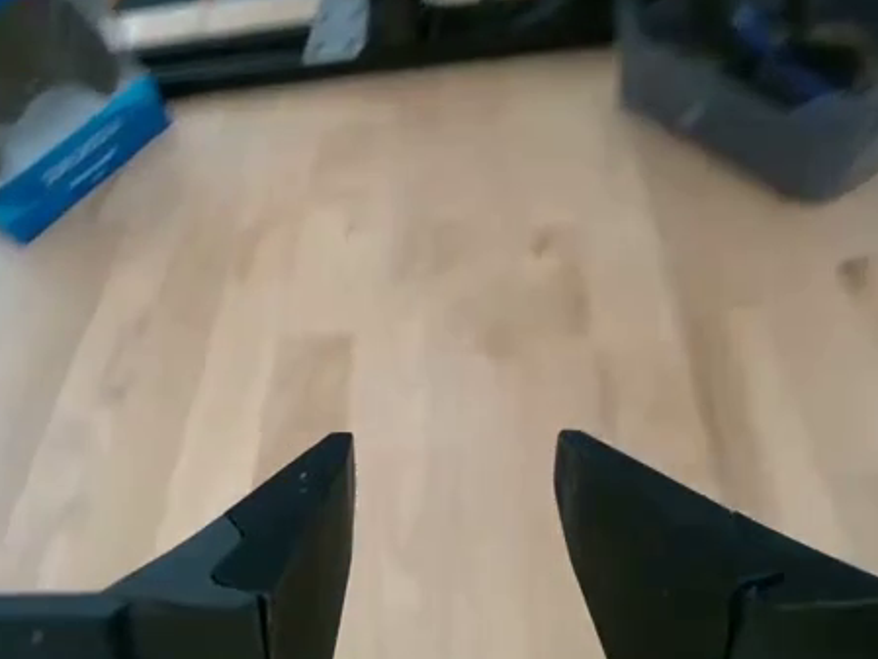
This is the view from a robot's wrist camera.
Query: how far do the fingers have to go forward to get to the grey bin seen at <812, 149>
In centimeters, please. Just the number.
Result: 28.2
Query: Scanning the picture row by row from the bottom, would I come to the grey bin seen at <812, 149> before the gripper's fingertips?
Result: no
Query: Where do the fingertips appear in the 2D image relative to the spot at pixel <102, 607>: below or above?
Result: above
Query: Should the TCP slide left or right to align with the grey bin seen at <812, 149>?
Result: right
